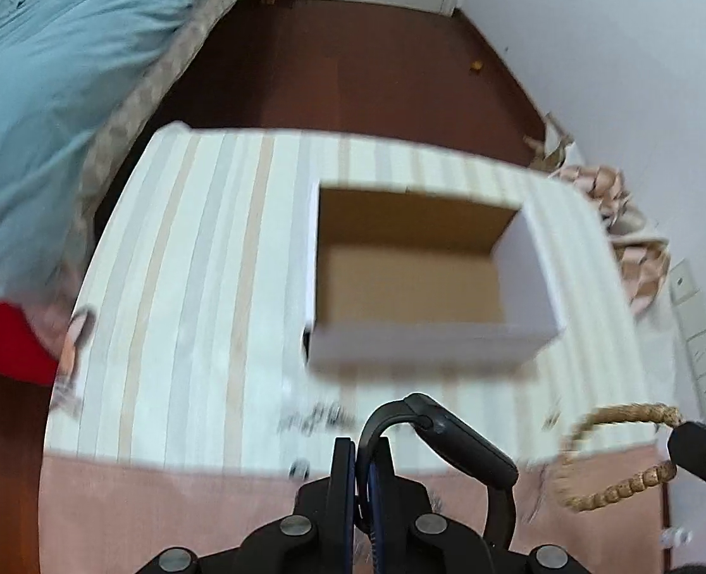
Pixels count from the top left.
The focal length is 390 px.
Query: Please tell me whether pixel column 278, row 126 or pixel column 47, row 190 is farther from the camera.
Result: pixel column 278, row 126
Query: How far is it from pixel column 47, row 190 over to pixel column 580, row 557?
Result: roughly 582 millimetres
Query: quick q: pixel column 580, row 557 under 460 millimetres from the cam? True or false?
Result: true
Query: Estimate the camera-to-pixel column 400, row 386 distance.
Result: roughly 286 millimetres
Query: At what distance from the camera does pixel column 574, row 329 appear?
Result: roughly 338 millimetres
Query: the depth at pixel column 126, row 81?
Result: roughly 397 millimetres
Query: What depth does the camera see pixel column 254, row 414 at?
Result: roughly 261 millimetres
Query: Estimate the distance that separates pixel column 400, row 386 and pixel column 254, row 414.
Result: roughly 111 millimetres
